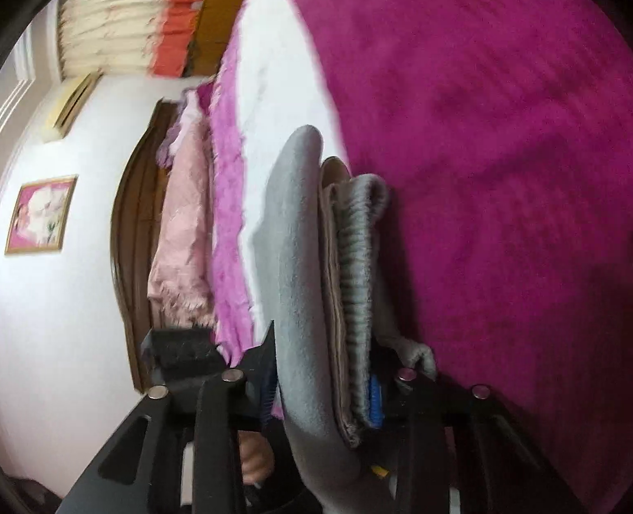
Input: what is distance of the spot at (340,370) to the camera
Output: 8.1 cm
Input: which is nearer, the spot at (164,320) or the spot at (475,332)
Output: the spot at (475,332)
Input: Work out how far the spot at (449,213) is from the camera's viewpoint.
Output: 7.7 cm
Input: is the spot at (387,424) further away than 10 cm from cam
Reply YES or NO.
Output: NO
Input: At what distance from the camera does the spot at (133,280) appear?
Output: 107.4 cm
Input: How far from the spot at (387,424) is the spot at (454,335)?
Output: 3.9 cm
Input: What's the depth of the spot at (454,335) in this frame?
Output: 7.7 cm
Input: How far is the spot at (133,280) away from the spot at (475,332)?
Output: 143.5 cm
